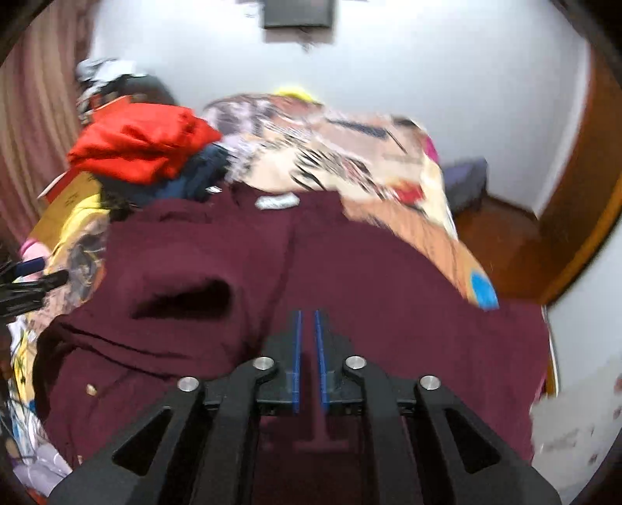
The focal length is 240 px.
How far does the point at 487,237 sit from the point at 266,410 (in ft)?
5.18

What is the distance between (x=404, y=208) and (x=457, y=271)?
0.12m

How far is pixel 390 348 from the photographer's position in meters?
0.16

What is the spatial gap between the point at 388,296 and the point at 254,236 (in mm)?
163

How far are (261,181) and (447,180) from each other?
1.25 metres

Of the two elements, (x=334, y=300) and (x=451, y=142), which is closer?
(x=334, y=300)

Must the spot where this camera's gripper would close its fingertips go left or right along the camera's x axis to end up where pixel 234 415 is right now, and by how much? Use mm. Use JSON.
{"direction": "left", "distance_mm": 20}

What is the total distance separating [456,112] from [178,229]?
1592 millimetres

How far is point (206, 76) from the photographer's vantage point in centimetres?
112.2

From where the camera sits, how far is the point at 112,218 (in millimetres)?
396

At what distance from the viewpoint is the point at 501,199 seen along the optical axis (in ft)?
4.52

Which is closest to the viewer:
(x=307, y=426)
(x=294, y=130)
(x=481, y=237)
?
(x=307, y=426)

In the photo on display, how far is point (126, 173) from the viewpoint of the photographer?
0.28 m

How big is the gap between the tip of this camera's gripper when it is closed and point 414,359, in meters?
0.10

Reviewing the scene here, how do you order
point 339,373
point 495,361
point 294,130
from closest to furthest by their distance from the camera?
point 339,373
point 495,361
point 294,130

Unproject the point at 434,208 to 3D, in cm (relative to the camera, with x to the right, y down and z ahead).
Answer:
(30.8, -11.6, 49.9)

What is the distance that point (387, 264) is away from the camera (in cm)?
23.3

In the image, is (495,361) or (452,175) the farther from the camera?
(452,175)

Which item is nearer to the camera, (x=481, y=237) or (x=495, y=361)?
(x=495, y=361)

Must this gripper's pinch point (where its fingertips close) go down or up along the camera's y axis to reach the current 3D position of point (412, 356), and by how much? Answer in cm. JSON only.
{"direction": "down", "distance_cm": 3.9}

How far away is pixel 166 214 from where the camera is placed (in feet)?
1.00

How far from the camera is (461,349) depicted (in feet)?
0.55

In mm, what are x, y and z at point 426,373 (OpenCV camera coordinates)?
(92, 87, 148)

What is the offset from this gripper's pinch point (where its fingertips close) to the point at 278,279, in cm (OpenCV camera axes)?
(-2.4, -1.7, 9.1)

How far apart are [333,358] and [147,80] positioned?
176.4 cm

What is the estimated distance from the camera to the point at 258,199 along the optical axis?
0.34 m

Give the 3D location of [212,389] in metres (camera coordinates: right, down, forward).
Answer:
(-0.030, 0.043, 0.066)
